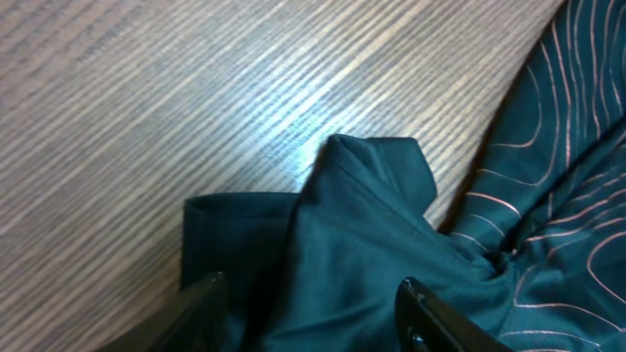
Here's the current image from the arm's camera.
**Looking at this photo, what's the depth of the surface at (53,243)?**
Around 129 mm

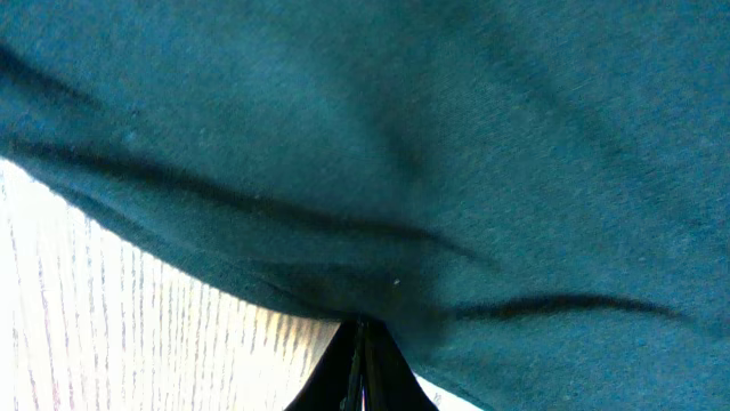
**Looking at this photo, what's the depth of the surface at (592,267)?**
Around 89 mm

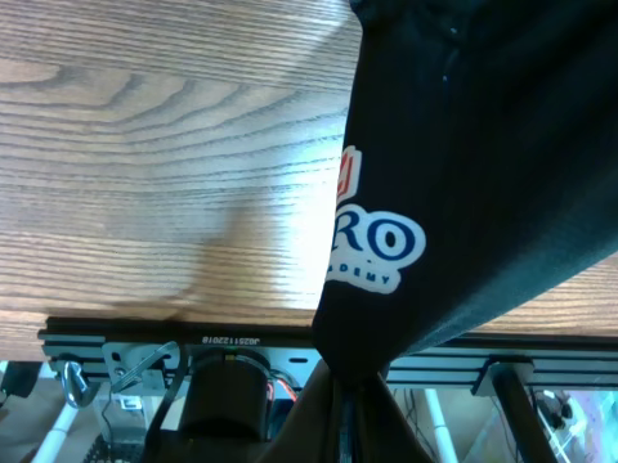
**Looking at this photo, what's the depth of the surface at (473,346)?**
Around 361 mm

